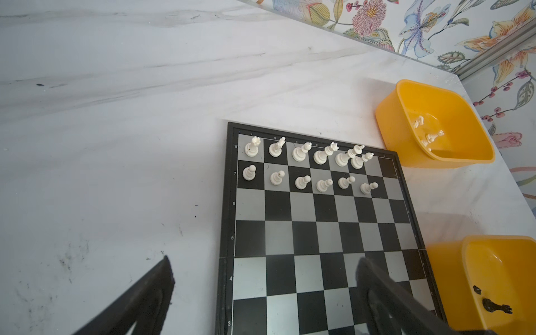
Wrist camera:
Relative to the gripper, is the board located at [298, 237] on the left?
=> no
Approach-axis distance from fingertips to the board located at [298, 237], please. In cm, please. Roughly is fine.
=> Estimated 11 centimetres.
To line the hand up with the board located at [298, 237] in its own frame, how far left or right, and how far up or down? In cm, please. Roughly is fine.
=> Move the gripper 4 centimetres right and 10 centimetres down.
